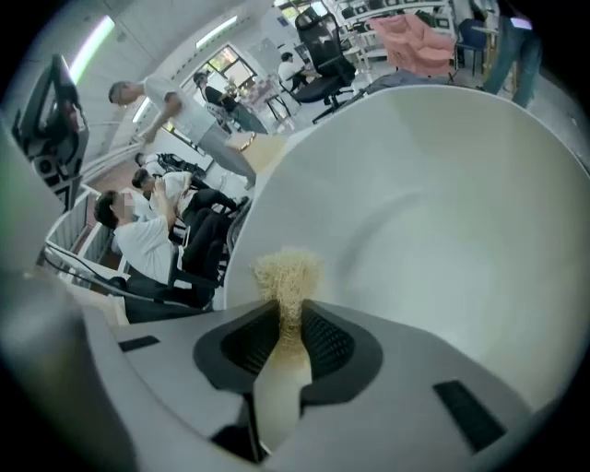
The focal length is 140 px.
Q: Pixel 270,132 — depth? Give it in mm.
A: About 2122 millimetres.
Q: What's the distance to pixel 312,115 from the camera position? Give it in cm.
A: About 165 centimetres.
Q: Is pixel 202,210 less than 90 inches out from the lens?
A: Yes.
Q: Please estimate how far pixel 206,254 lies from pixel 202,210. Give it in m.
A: About 0.39 metres.
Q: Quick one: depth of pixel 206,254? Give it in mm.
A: About 780 millimetres.
